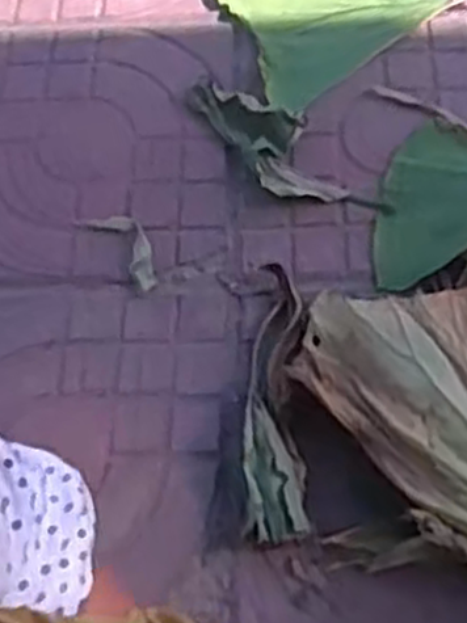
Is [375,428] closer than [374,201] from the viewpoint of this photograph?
Yes

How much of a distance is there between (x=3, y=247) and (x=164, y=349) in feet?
0.65

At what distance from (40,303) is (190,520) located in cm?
24.5

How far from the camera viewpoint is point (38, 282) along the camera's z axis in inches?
36.77

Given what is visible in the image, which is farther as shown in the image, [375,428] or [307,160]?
[307,160]

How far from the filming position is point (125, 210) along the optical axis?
0.95m

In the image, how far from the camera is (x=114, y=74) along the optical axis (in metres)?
1.01

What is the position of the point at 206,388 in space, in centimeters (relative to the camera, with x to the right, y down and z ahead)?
(-2.3, 6.4, 87.5)

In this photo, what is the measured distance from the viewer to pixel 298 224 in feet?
3.03

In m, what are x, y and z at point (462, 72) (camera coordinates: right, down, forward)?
(0.239, -0.247, 0.973)

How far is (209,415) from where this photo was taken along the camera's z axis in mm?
865

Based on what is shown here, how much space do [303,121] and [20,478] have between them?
0.55m

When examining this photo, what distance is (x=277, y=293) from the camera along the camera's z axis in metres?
0.89

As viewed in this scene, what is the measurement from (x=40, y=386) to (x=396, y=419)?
0.33m

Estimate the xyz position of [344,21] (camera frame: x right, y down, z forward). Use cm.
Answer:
(12.1, -31.5, 101.3)

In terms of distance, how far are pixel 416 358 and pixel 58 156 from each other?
43.3 cm

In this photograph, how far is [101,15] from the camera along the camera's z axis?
104.7 cm

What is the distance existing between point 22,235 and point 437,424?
447 millimetres

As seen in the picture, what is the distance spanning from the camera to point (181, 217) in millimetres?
943

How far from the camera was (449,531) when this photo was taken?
2.438 feet

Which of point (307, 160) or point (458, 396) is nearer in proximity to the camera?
point (458, 396)
